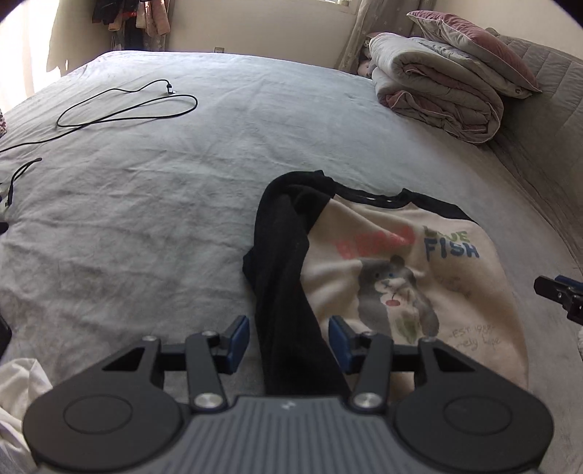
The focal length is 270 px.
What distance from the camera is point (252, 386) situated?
194 mm

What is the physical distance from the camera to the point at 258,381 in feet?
0.647

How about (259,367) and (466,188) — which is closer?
(259,367)

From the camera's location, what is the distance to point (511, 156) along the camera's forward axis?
0.710m

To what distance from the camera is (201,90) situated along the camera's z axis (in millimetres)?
602

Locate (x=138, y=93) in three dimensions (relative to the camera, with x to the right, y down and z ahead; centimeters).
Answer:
(-40.2, -43.8, 55.5)

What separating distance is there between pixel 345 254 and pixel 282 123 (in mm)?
348

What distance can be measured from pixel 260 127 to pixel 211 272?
34.7 cm

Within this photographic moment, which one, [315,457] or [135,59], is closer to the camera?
[315,457]

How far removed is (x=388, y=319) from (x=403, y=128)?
2.107ft

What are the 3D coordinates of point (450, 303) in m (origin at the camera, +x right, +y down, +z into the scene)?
(0.180, 0.051, 0.258)

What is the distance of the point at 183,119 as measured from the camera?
0.466 metres

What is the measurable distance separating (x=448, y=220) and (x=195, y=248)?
1.107ft

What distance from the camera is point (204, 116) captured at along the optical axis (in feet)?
1.597

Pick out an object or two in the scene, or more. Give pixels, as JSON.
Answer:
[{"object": "black cable", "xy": [127, 106]}]

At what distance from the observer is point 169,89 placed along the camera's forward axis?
0.569 meters

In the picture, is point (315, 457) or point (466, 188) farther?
point (466, 188)

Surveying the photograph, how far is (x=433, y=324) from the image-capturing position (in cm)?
24.7
